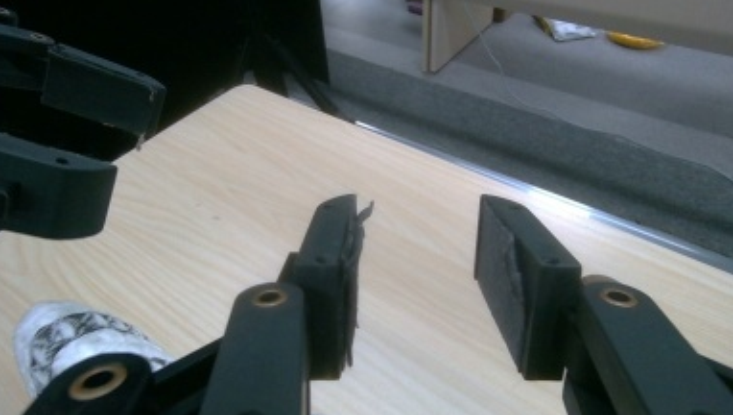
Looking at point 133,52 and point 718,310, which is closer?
point 718,310

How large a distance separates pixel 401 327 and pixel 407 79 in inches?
59.63

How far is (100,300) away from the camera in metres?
0.39

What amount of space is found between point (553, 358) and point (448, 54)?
1.82m

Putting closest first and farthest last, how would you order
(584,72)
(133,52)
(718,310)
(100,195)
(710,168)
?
1. (100,195)
2. (718,310)
3. (133,52)
4. (710,168)
5. (584,72)

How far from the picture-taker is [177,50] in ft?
4.06

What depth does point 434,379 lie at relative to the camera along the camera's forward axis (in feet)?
1.04

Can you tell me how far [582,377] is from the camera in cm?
7.0

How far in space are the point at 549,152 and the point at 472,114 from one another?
1.037 ft

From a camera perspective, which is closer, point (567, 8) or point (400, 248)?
point (400, 248)

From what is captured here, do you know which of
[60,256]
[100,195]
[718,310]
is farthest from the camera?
[60,256]

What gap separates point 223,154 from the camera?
0.51 meters

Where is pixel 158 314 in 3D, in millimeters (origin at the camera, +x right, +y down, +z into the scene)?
(-183, 94, 374)

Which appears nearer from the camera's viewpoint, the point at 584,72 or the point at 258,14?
the point at 258,14

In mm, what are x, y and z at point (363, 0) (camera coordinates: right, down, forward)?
(-14, -1126, 2249)

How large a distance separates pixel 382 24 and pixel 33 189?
2158 millimetres

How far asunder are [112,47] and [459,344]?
3.814 ft

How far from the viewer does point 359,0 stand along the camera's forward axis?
225.3 centimetres

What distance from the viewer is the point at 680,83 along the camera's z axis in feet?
5.14

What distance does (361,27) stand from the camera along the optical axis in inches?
80.40

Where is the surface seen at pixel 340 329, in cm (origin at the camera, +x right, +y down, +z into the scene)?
(-0.5, 2.2, 7.5)

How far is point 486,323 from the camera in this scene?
0.34 metres

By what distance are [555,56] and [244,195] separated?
1716 mm
